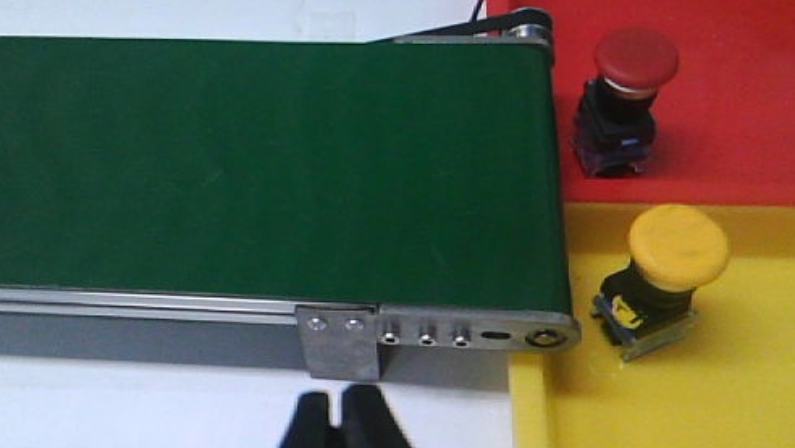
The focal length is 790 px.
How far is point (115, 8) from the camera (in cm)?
53.1
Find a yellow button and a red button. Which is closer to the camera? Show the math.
Yellow button: pixel (677, 245), depth ≈ 31.7 cm
Red button: pixel (637, 59), depth ≈ 37.4 cm
Comparison: 31.7 < 37.4
Answer: yellow button
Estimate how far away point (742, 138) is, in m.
0.44
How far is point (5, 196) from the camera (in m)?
0.36
